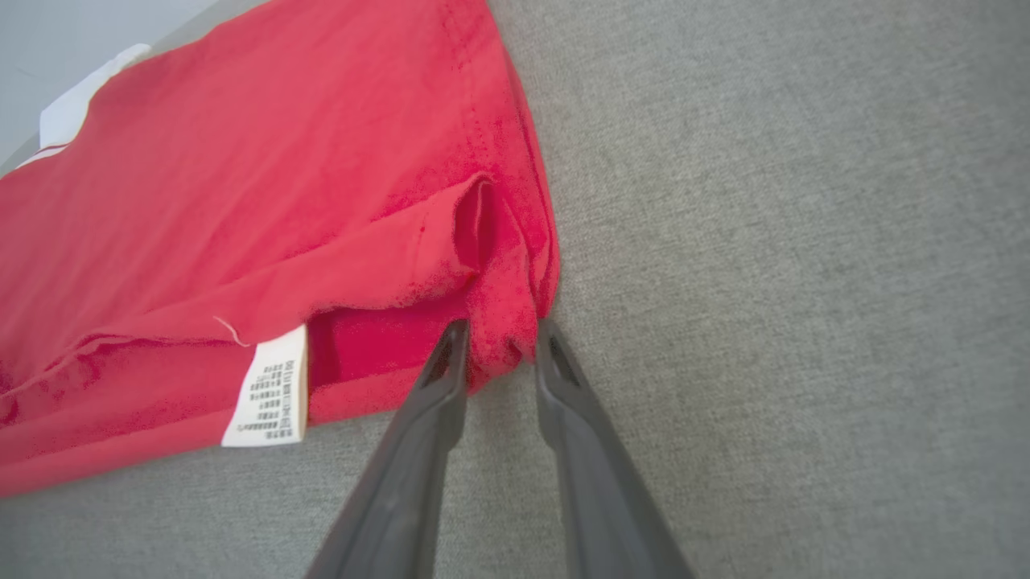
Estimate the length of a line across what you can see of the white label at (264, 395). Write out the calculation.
Actual size: about 3.2 cm
Edge pixels: (264, 342), (264, 446)
Size in pixels = 446 - 342 = 104 px
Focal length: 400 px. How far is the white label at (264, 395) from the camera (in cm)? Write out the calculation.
Distance from the camera = focal length * actual size / size in pixels = 400 * 3.2 / 104 = 12.3 cm
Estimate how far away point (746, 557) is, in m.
0.084
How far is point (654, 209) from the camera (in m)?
0.105
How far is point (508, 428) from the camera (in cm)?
10.7
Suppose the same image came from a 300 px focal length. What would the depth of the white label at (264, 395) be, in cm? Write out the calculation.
Distance from the camera = focal length * actual size / size in pixels = 300 * 3.2 / 104 = 9.2 cm
